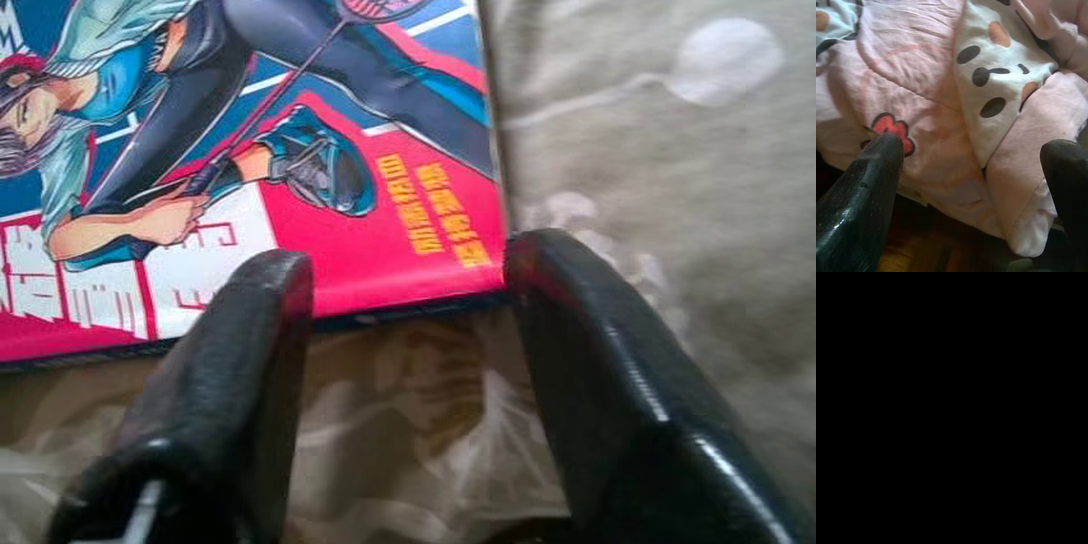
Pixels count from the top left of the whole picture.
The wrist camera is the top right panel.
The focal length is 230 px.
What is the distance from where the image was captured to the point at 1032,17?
0.226 m

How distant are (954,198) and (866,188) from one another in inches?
8.37

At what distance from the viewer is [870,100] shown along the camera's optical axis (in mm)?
265

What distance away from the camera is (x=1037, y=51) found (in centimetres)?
22.8

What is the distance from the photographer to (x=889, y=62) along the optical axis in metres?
0.284

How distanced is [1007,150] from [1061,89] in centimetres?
7.9

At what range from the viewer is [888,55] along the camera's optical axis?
28.8cm

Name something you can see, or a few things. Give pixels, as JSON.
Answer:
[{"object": "dark wooden floor", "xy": [915, 258]}]

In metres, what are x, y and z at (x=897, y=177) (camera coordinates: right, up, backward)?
(-0.022, -0.016, -0.091)

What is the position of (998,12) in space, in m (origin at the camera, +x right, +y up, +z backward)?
(0.048, 0.128, -0.234)

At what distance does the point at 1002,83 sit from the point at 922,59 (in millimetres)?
127

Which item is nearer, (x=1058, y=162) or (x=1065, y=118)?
(x=1058, y=162)

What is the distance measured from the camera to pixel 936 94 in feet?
0.859

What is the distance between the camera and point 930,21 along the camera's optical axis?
0.316m

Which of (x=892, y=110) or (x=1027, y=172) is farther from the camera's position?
(x=892, y=110)

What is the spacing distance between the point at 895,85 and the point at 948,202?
154mm

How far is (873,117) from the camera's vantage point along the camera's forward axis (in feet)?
0.857

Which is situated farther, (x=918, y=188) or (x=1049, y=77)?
(x=918, y=188)
